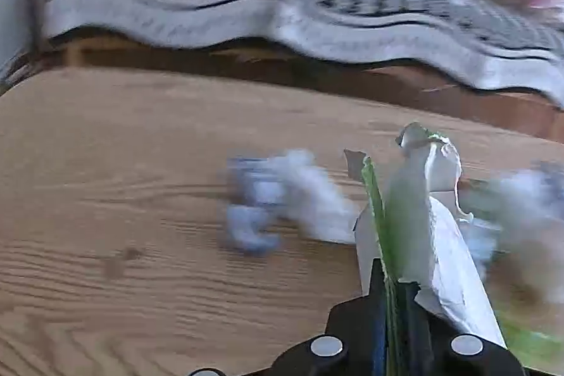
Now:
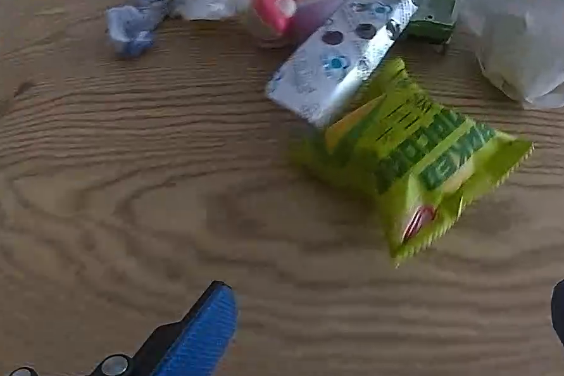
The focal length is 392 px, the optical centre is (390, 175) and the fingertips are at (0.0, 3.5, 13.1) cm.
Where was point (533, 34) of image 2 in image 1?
[555, 258]
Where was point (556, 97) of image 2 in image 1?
out of view
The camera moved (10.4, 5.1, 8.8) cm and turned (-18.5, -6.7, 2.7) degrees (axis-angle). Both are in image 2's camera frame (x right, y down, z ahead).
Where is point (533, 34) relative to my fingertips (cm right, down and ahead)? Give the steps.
Same point in image 1: (555, 258)
Lens distortion: too large to triangulate
Estimated depth ≈ 19.8 cm
Right of the camera ≈ 8.0 cm
Down from the camera ≈ -7.9 cm
From the fingertips = (right, down, depth) - fingertips = (8.0, -7.9, 19.8) - (0.0, 3.5, 13.1) = (8.0, -11.4, 6.7) cm
Between the fingers? no
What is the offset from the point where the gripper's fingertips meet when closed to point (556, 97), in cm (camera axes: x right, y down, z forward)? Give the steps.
Same point in image 1: out of view, so can't triangulate
Estimated depth ≈ 22.5 cm
Right of the camera ≈ 10.3 cm
Down from the camera ≈ -4.9 cm
From the fingertips = (right, down, depth) - fingertips = (10.3, -4.9, 22.5) - (0.0, 3.5, 13.1) = (10.3, -8.4, 9.4) cm
Between the fingers? no
